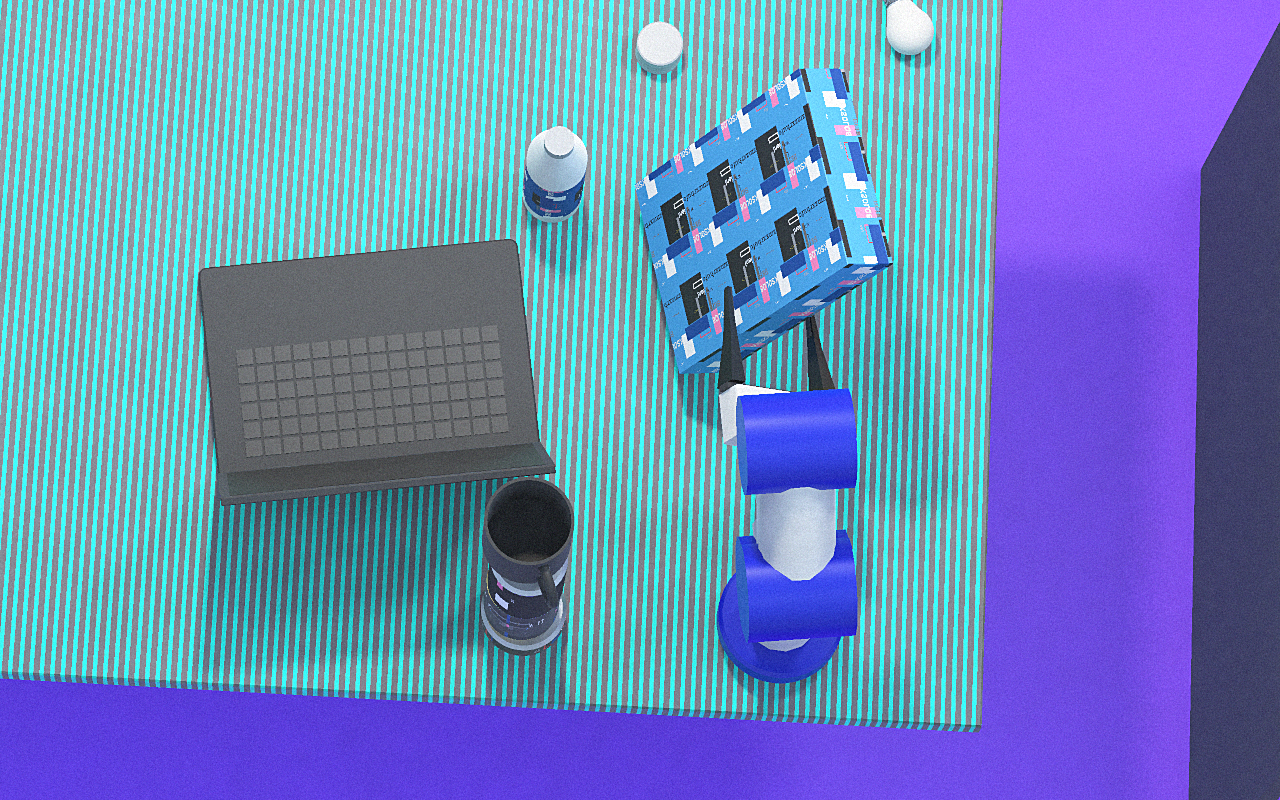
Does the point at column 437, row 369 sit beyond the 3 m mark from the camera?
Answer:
yes
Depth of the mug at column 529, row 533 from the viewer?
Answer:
The depth is 5.08 m.
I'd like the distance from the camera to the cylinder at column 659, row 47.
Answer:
Its depth is about 5.45 m.
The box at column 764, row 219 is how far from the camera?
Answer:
The camera is 5.22 m from the box at column 764, row 219.
